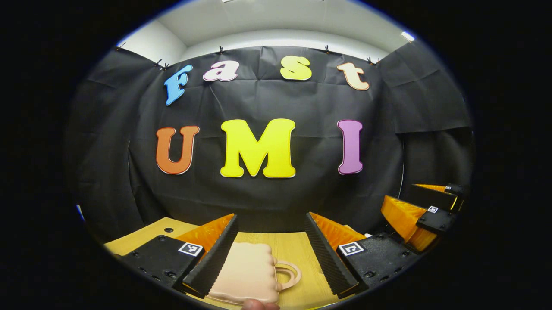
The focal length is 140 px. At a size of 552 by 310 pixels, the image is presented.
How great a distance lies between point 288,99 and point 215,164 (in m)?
0.52

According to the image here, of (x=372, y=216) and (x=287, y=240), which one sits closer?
(x=287, y=240)

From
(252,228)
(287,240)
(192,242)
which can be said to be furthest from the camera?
(252,228)

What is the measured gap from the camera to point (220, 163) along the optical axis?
618 mm

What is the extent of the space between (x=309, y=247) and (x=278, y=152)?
1.662 ft

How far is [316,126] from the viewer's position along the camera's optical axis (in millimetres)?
633

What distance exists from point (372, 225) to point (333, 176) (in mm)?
522

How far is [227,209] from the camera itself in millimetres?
608

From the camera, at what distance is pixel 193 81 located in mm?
635

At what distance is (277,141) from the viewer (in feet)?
2.05

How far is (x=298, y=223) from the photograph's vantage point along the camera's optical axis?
619 mm

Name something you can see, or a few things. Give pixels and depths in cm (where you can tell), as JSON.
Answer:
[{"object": "small cream-pink suitcase", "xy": [249, 271]}, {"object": "loop handle", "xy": [290, 273]}, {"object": "wooden table", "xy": [297, 247], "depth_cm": 44.6}]

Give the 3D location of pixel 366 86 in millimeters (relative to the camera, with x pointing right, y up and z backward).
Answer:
(606, 530, -644)

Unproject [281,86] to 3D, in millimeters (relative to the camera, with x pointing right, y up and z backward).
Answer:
(32, 427, -645)

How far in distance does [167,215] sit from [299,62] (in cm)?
139.6

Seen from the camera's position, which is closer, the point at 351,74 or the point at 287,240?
the point at 287,240

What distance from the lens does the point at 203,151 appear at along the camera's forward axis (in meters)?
0.62

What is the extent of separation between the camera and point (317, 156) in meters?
0.62
